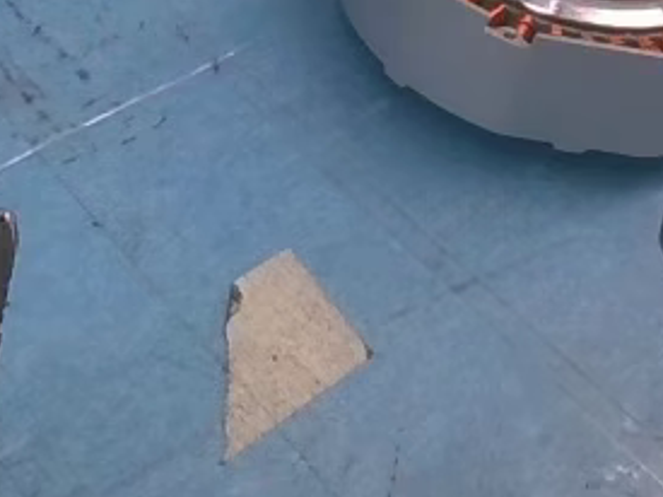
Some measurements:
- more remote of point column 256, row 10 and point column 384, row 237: point column 256, row 10
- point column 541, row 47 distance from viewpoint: 16.4 centimetres
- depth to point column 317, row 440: 14.9 centimetres
